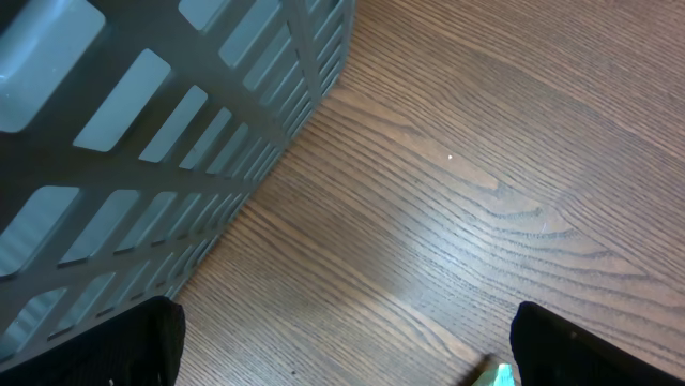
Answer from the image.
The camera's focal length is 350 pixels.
Horizontal and vertical move so the jaws point at the grey slotted basket at (143,186) (inches)? Number only. Positive means right and up.
[-2.8, 0.8]
Along the gripper's pointing direction, how far is the fingertip plane from the grey slotted basket at (143,186) (inches)? Number only.
1.6
